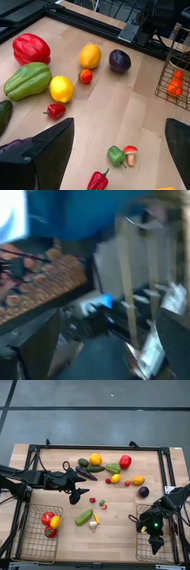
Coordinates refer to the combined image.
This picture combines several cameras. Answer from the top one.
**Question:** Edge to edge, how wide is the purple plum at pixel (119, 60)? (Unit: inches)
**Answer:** Approx. 2.4 in

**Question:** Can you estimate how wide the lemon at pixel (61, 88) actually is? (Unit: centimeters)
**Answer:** Approx. 5.0 cm

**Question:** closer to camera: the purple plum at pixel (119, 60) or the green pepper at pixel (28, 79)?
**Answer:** The green pepper

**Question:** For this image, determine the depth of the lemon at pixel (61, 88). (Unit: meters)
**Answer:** Approx. 0.357 m

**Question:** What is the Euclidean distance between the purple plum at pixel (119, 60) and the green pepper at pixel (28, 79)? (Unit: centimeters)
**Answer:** Approx. 23.6 cm

